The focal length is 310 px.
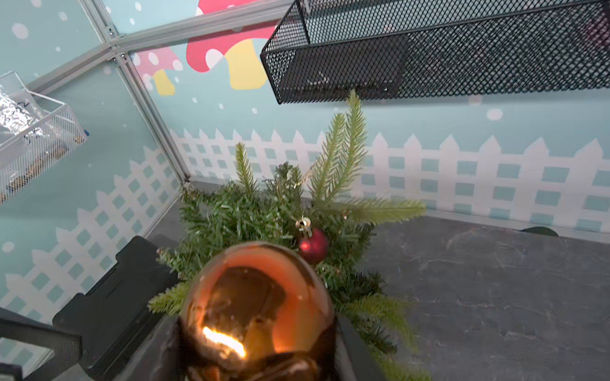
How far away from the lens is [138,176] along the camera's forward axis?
0.851 meters

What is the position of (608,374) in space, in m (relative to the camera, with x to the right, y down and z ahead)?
(0.368, 0.211, 0.459)

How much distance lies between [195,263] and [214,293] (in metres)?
0.152

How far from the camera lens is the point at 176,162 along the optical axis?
0.958m

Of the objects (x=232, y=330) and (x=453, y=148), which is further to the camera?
(x=453, y=148)

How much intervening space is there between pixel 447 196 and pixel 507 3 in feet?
1.160

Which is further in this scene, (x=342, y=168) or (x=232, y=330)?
(x=342, y=168)

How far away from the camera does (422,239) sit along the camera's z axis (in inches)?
25.28

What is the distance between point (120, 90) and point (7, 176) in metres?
0.391

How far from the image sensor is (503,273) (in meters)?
0.568

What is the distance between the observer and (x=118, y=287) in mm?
612

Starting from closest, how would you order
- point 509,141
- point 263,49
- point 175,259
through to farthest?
point 175,259, point 263,49, point 509,141

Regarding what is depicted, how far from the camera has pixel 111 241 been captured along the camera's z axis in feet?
2.595

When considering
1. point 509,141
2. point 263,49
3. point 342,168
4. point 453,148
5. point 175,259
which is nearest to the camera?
point 175,259

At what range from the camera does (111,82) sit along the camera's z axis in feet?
2.412

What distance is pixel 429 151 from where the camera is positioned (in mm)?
629

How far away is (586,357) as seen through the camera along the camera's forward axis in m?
0.475

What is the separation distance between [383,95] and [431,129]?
9.73 inches

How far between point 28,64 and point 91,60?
12.9 cm

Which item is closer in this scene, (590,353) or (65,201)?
(590,353)

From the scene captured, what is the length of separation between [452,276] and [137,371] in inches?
23.27

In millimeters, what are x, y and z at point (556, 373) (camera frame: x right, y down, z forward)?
(317, 218, 466)

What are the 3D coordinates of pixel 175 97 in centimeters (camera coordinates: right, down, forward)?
(-36.1, -24.0, 79.0)
